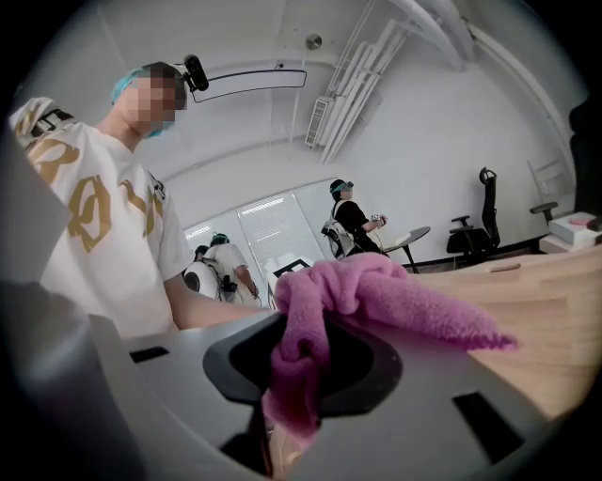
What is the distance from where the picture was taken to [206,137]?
1795mm

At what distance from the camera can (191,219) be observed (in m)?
2.153

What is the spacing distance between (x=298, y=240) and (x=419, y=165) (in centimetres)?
218.0

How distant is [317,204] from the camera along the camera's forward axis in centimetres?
265.1

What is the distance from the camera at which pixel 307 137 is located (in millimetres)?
2238

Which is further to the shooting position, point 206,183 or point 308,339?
point 206,183

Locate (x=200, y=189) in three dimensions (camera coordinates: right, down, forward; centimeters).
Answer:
(-196.2, -96.5, 225.3)

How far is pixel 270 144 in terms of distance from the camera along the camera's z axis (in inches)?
100.17

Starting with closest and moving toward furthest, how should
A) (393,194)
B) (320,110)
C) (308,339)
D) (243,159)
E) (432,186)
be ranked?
(308,339) < (432,186) < (320,110) < (393,194) < (243,159)

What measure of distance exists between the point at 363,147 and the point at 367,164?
1.112 feet

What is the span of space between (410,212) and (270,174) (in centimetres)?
255.5

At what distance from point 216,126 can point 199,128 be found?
10.82 inches

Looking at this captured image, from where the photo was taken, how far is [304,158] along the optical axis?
2.785m

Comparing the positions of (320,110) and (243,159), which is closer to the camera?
(320,110)

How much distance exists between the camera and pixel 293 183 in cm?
263.1

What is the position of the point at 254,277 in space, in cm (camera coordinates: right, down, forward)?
(-81.6, 61.3, 220.2)

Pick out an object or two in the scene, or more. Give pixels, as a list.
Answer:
- cloth [376, 291]

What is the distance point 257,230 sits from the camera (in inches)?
93.12
